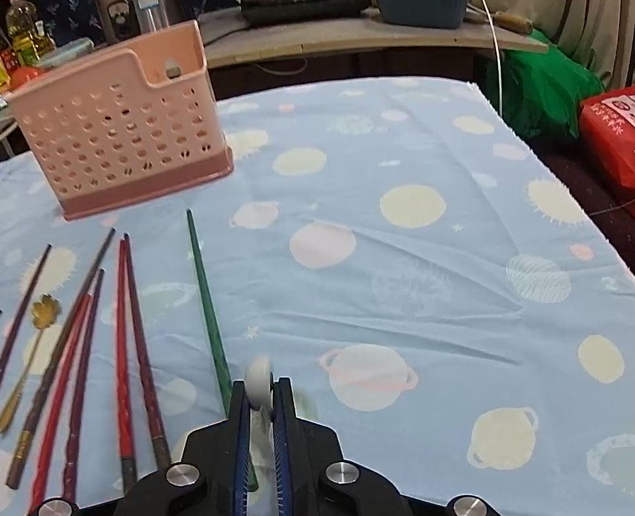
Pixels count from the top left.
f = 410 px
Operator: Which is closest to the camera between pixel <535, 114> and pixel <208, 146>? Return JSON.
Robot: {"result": "pixel <208, 146>"}
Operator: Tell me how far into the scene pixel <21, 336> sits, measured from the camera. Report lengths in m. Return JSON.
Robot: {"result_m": 0.256}
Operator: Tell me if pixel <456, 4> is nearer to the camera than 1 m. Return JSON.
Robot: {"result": true}
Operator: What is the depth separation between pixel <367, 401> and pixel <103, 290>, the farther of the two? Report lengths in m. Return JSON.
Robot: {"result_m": 0.081}
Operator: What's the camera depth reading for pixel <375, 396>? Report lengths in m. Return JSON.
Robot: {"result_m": 0.204}
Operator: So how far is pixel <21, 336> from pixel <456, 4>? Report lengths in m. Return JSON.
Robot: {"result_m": 0.858}
